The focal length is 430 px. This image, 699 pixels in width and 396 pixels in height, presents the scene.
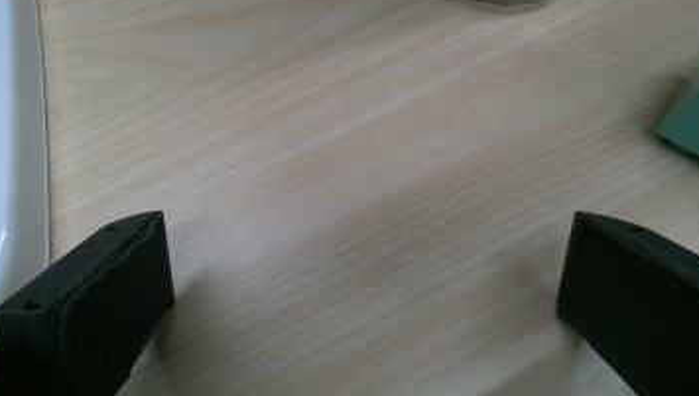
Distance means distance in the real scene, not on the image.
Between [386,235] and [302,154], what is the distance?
3.3 cm

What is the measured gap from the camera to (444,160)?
119 millimetres

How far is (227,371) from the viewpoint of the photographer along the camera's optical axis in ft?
0.304

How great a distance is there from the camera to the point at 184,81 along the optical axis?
13.0cm

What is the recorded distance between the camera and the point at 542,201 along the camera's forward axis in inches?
4.49

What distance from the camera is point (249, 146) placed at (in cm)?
12.0

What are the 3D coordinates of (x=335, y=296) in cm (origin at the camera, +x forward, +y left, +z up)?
(10.1, 0.3, -2.3)

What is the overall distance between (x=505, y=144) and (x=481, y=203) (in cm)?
2.1

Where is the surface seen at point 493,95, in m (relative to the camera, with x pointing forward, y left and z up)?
(0.131, -0.043, 0.030)

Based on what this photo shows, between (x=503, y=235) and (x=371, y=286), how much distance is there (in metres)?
0.036

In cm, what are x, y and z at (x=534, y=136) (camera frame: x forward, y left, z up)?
(12.4, -5.2, 1.7)

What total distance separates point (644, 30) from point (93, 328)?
0.175 metres

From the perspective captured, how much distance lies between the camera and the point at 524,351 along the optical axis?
9.7cm

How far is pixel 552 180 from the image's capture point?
0.385 ft

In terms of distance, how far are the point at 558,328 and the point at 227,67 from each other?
0.382ft

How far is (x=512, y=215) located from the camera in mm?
112

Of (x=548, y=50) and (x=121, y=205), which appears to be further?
(x=548, y=50)

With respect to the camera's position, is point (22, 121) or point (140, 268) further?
point (22, 121)

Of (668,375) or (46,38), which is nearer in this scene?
(668,375)

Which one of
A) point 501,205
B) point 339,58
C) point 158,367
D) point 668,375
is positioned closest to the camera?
point 668,375

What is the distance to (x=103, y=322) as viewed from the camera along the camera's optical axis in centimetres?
6.5

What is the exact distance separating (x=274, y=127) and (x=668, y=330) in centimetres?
9.9

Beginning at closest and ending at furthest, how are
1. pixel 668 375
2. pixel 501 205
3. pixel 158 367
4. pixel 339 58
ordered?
pixel 668 375 < pixel 158 367 < pixel 501 205 < pixel 339 58
